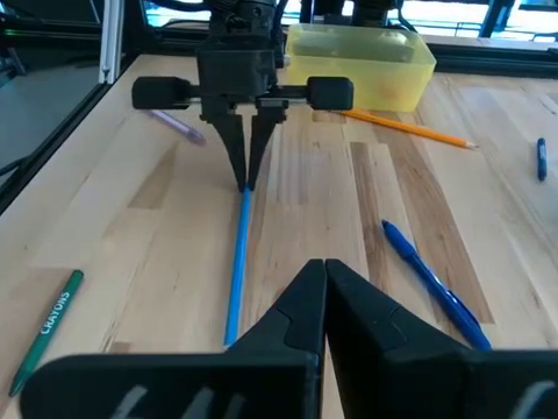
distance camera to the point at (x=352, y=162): 0.402 m.
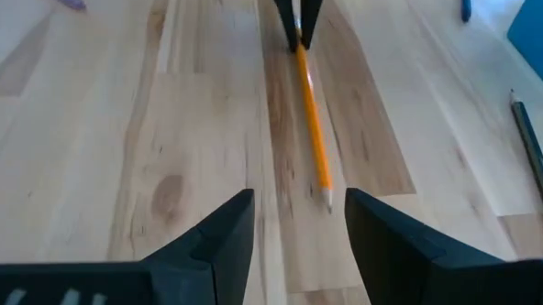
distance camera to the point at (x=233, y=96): 0.223 m.
